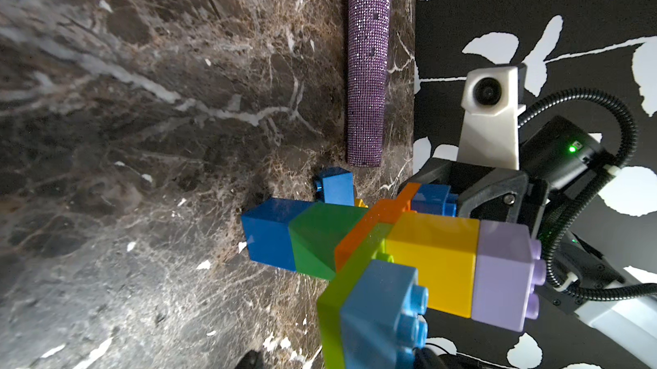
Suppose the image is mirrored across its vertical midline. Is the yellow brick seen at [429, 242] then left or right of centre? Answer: Left.
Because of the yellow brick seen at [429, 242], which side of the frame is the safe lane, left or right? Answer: Left.
